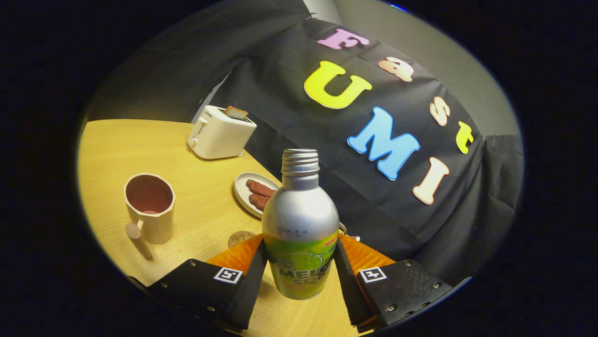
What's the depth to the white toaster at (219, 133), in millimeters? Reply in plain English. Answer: The white toaster at (219, 133) has a depth from the camera of 379 mm.
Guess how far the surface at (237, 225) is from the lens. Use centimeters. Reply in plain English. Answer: Along the camera's viewing axis, the surface at (237, 225) is 29.6 cm out.
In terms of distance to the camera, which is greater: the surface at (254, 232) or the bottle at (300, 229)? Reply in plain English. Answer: Of the surface at (254, 232) and the bottle at (300, 229), the camera is farther from the surface at (254, 232).
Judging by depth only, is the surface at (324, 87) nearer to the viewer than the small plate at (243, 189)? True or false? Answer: false
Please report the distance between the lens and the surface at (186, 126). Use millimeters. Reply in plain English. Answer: From where the picture was taken, the surface at (186, 126) is about 490 mm away.
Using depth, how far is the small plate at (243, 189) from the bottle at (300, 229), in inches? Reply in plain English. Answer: The small plate at (243, 189) and the bottle at (300, 229) sit about 13.9 in from each other.
